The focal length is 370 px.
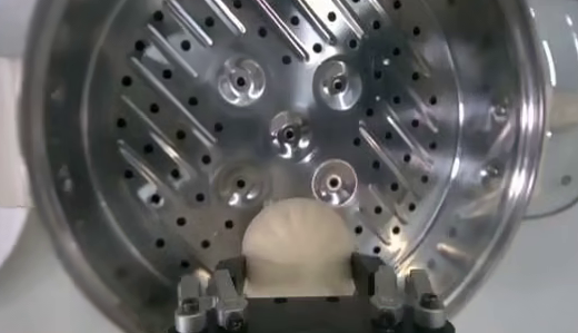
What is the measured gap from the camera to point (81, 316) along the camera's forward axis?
16.12 inches

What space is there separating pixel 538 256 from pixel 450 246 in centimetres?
34.8

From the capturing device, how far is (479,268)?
230 mm

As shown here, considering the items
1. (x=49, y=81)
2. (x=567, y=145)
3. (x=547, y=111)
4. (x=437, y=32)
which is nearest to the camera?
(x=49, y=81)

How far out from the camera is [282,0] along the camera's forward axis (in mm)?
259

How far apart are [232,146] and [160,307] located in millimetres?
116

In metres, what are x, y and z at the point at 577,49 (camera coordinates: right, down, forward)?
(0.362, -0.146, 0.463)

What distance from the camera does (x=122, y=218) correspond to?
0.249 m

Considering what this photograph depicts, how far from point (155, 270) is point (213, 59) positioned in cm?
15.0

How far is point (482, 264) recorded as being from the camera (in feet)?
0.756

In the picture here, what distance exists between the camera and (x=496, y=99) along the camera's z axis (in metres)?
0.252

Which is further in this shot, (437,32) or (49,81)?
(437,32)

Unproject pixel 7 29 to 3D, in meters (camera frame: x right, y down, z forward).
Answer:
(-0.273, -0.132, 0.363)

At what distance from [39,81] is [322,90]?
0.172 m

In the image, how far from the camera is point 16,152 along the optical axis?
0.650 ft

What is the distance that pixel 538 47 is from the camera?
0.721 ft

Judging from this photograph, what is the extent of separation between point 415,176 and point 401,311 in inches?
6.02

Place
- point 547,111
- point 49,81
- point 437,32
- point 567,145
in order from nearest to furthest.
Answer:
point 49,81
point 547,111
point 437,32
point 567,145

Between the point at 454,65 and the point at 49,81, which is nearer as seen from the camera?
the point at 49,81

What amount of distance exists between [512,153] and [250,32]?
0.633 ft

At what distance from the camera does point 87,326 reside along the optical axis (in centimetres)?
41.2

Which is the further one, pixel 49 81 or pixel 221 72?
pixel 221 72

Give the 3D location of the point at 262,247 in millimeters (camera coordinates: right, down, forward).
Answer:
(-16, 51, 231)
